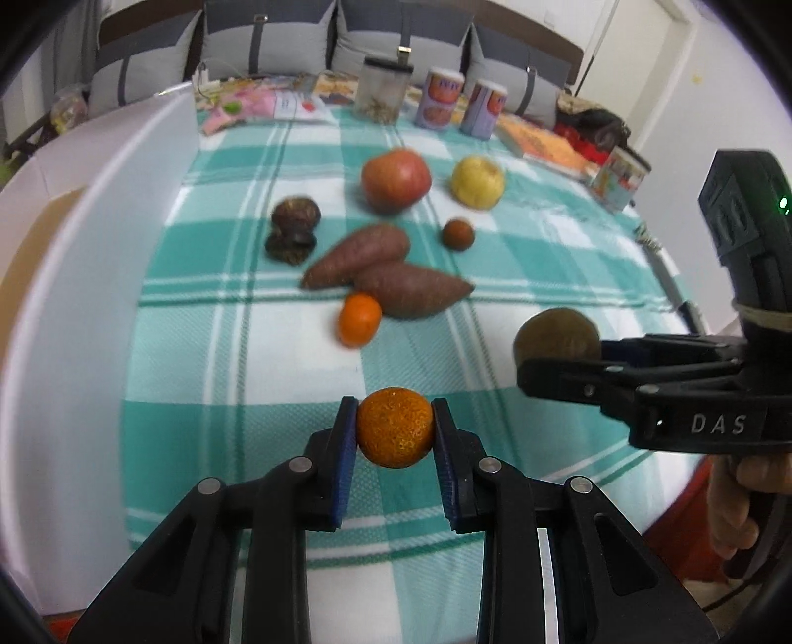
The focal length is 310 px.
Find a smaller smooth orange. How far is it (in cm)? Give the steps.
Pixel: (360, 320)
Endpoints: (349, 347), (367, 294)
Span in the image = √((367 - 349)² + (347 - 294)²) = 56 px
Actual span ≈ 3.6 cm
Distance = focal length · actual span / span in the image = 310 · 3.6 / 56 = 19.9 cm
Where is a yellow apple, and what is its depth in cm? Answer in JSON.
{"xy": [478, 181], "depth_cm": 30.1}
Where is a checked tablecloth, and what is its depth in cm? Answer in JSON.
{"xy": [248, 397], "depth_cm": 16.9}
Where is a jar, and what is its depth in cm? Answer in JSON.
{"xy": [383, 94], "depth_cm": 39.7}
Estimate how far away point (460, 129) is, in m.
0.499
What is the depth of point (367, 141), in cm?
38.1
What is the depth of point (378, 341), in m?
0.209
